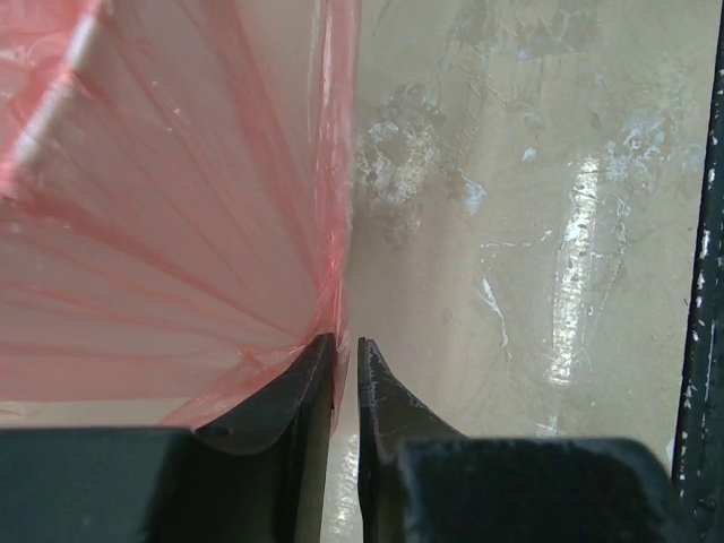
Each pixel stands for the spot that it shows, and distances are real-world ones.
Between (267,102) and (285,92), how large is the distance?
16 millimetres

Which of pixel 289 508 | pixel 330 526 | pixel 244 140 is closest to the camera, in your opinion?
pixel 289 508

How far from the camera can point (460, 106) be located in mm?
317

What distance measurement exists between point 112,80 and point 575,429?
0.384 meters

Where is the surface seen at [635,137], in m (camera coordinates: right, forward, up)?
(0.177, 0.291, 0.092)

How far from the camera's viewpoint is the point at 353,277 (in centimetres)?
31.1

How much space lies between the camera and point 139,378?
0.924ft

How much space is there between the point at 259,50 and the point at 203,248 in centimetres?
16.3

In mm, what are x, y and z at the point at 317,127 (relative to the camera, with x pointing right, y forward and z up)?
(-39, 331, 111)

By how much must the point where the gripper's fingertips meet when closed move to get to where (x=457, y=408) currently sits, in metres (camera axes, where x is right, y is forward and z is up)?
(0.065, 0.135, -0.062)

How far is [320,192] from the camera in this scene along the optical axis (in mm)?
322

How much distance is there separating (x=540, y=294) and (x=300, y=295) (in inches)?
6.27

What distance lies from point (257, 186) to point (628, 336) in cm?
26.4

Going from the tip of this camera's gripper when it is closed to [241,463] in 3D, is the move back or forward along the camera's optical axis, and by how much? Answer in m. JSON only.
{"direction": "back", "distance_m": 0.097}

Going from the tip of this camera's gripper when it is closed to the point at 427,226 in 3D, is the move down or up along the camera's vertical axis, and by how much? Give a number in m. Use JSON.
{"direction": "up", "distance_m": 0.058}

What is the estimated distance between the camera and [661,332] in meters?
0.269

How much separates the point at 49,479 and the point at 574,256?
0.300 m

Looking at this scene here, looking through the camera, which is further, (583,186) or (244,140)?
(244,140)

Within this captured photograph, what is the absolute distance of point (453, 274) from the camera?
0.298 m

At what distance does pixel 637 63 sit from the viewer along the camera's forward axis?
299 mm

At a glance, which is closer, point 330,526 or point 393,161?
point 330,526

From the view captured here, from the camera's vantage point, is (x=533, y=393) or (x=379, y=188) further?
(x=379, y=188)

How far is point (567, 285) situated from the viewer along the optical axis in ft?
0.931

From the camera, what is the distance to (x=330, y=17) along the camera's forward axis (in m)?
0.346

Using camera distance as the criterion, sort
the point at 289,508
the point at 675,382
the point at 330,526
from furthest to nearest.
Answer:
the point at 330,526 > the point at 675,382 > the point at 289,508

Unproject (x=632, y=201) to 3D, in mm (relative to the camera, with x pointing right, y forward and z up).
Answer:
(172, 285, 48)

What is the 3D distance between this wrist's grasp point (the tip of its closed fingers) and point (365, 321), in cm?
15.6
